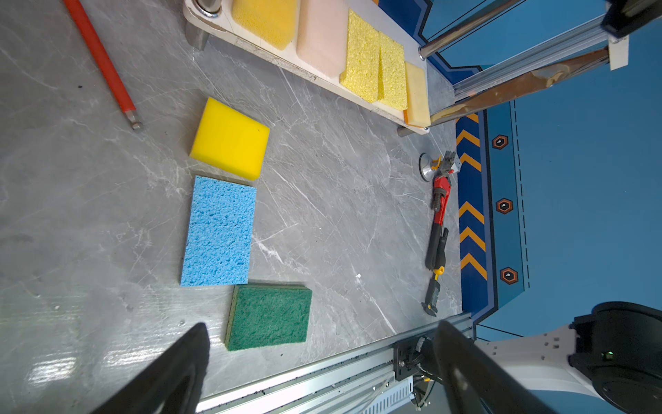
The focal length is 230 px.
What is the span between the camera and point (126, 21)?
261 millimetres

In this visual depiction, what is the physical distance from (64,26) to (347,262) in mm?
454

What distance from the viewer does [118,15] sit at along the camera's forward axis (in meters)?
0.257

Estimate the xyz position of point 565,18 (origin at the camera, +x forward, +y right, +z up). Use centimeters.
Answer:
(60.5, 63.6, 44.9)

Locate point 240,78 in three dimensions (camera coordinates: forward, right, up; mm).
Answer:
(339, -120, 171)

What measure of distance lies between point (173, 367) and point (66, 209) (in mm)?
254

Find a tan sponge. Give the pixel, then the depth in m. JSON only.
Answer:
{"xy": [416, 93], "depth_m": 0.478}

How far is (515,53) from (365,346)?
2.976ft

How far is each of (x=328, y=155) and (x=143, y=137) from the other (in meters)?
0.272

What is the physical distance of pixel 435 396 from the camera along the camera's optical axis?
580 millimetres

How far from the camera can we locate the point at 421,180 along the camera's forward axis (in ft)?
2.065

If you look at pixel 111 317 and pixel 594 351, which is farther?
pixel 594 351

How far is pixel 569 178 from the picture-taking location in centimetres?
62.2

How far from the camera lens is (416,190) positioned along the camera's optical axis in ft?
2.001

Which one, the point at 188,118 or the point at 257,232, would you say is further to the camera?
the point at 257,232

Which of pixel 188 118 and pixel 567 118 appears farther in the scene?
pixel 567 118

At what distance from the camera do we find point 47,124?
21.8 cm

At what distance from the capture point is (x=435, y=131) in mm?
704
